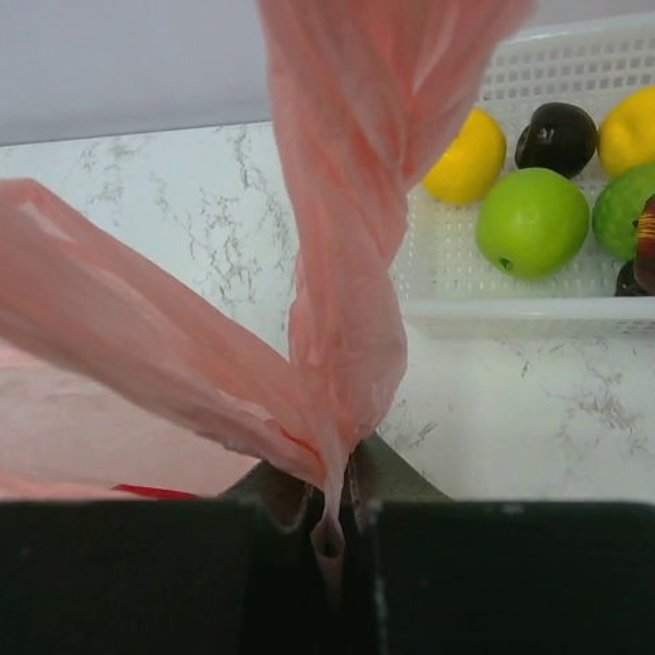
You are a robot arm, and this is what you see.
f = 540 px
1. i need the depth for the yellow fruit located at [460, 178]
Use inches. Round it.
Maybe 17 in.
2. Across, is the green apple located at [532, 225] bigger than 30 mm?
yes
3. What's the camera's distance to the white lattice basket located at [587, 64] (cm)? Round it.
Close to 43 cm.
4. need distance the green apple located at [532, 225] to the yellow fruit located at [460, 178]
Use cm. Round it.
My estimate is 9 cm.
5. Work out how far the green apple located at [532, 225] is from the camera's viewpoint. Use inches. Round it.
It's 15 in away.
